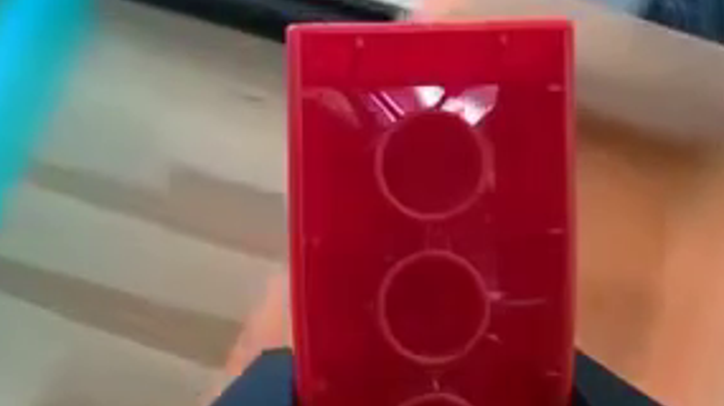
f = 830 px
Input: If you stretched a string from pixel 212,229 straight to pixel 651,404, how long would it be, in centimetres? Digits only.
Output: 24.2
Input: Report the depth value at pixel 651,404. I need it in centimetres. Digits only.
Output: 8.7
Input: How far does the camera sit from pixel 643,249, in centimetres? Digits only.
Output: 31.6
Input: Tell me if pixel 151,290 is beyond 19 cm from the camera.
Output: yes
